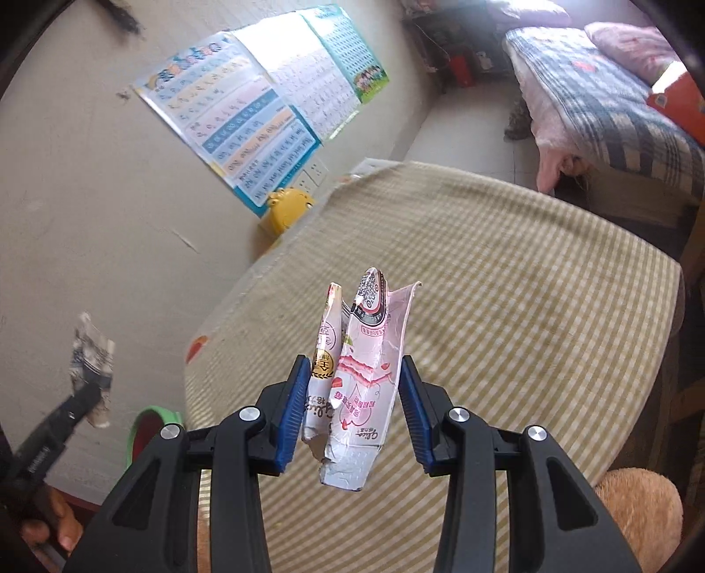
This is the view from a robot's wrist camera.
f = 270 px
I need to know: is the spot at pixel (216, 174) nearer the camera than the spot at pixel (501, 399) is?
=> No
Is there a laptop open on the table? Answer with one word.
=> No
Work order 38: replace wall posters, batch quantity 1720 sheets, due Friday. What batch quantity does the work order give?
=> 1720 sheets
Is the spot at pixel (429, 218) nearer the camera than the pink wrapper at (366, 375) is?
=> No
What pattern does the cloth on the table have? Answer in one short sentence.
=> The tablecloth has a small checked pattern.
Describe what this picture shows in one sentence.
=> A gripper holds a crumpled pink and white wrapper over a cloth-covered table, with posters on the wall and a bed in the background.
